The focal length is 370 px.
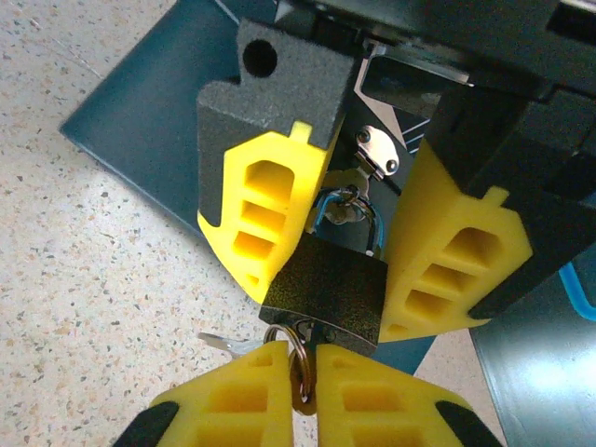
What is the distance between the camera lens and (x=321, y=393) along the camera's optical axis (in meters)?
0.07

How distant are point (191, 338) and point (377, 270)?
157 millimetres

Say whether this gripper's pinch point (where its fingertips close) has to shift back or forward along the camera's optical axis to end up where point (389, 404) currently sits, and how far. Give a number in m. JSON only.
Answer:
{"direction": "back", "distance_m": 0.023}

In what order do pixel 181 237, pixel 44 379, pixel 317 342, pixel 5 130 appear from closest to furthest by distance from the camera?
pixel 317 342
pixel 44 379
pixel 5 130
pixel 181 237

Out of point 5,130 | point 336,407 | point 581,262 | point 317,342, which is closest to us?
point 336,407

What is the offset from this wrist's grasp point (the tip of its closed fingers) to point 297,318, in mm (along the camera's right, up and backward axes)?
(-2, 11, 0)

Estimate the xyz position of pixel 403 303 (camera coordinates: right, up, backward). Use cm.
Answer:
(2.6, -1.9, -9.1)

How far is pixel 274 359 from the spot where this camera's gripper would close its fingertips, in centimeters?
1.5

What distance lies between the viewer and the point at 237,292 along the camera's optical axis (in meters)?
0.26

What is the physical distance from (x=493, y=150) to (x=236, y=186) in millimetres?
49

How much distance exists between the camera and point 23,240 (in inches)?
6.76

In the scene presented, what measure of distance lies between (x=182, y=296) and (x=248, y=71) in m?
0.19

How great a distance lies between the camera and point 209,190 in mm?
81

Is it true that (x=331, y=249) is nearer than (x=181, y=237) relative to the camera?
Yes

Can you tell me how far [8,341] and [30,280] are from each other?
0.090ft

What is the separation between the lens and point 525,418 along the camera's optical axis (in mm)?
527

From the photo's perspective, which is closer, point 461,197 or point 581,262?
point 461,197

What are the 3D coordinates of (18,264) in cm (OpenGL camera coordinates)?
(-13.0, -1.7, -16.7)

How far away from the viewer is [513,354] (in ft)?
1.76

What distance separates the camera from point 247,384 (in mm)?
71

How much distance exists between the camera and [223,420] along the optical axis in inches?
2.30

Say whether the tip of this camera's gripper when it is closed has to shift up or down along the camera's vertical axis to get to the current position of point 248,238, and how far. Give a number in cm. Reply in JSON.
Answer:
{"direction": "up", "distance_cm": 3.2}

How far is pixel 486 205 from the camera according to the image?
0.206 feet

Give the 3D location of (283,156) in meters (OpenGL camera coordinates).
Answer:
(-0.003, 0.013, -0.069)

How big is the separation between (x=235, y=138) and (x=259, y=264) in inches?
1.48

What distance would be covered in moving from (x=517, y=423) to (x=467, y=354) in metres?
0.13

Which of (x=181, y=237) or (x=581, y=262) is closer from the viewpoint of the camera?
(x=181, y=237)
